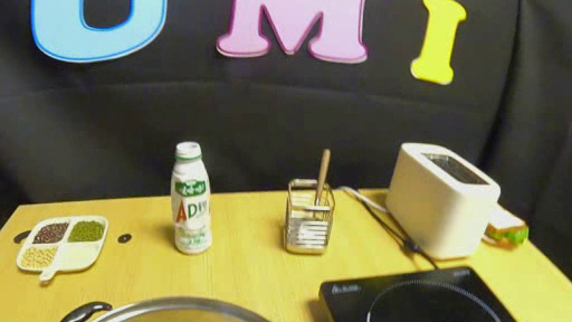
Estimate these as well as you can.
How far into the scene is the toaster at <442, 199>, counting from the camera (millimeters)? 573
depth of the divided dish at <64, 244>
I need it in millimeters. 535
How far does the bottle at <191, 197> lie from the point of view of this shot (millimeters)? 544
